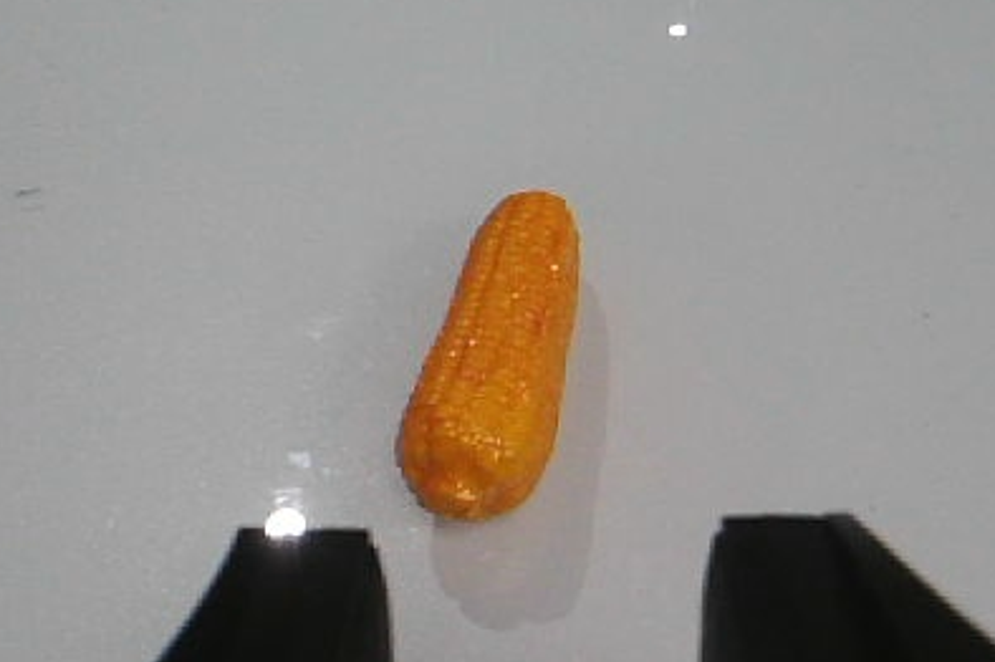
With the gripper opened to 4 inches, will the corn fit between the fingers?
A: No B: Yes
B
